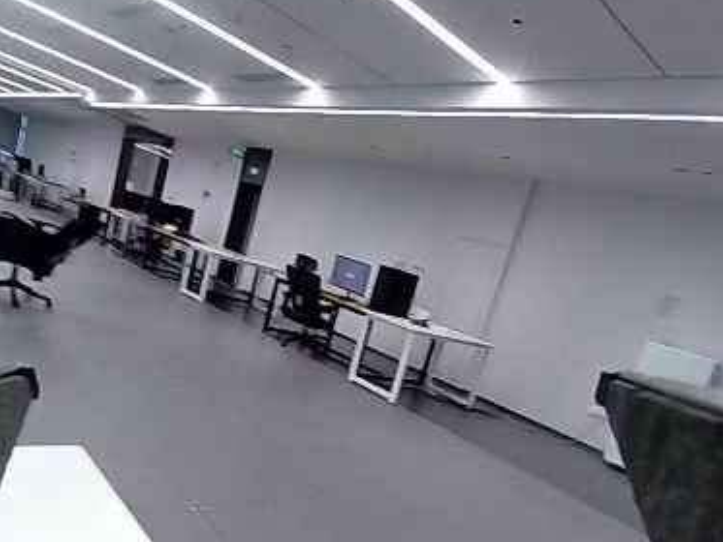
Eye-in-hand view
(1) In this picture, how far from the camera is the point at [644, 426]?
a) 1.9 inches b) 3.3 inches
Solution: b) 3.3 inches
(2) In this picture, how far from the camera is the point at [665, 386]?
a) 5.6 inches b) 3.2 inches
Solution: b) 3.2 inches
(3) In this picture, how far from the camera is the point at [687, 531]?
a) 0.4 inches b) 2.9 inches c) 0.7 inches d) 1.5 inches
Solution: b) 2.9 inches
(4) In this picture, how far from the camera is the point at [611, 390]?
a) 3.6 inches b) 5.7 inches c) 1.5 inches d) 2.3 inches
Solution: a) 3.6 inches
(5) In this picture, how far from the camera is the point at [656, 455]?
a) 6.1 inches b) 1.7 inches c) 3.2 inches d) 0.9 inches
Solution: c) 3.2 inches
